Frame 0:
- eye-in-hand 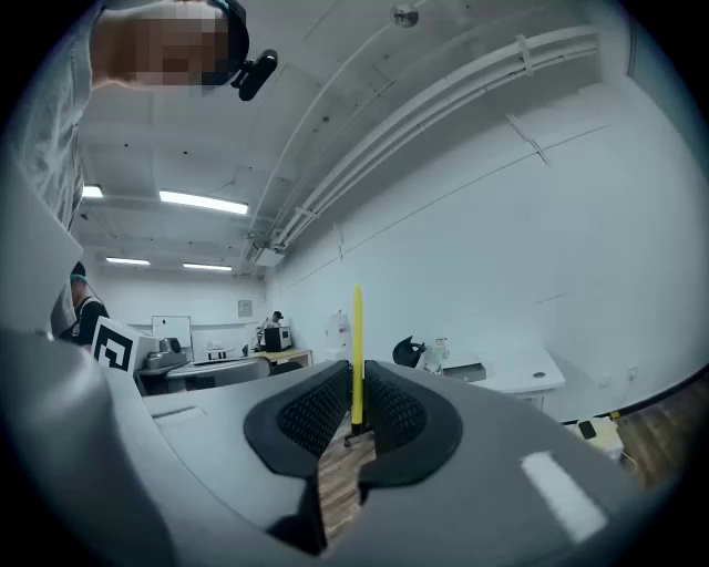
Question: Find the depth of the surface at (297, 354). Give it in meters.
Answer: 2.72 m.

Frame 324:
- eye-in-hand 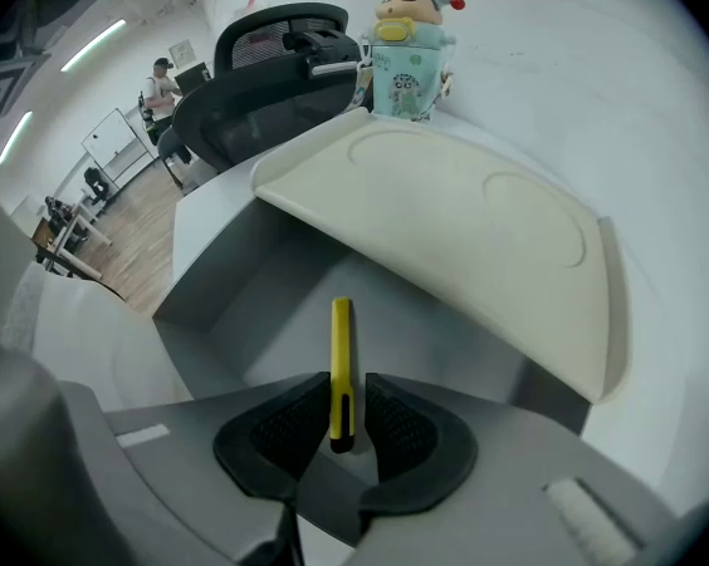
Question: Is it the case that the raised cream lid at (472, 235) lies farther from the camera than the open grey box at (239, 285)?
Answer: No.

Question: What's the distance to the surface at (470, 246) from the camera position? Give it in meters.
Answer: 0.08 m.

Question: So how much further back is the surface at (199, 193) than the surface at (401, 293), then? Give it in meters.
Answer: 0.11 m.

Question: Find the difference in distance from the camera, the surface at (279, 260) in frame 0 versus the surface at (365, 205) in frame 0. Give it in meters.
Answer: 1.77 m.

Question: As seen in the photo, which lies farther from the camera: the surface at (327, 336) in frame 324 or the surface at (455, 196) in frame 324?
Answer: The surface at (327, 336) in frame 324.

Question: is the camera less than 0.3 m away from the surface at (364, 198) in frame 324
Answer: Yes.

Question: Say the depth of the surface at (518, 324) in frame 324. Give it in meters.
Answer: 0.07 m.

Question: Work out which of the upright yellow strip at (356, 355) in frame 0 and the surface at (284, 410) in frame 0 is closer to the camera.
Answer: The surface at (284, 410) in frame 0.

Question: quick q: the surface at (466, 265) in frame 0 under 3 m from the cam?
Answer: Yes.

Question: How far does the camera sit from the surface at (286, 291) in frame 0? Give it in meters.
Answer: 4.04 m.

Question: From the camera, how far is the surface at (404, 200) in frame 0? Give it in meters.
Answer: 1.70 m.

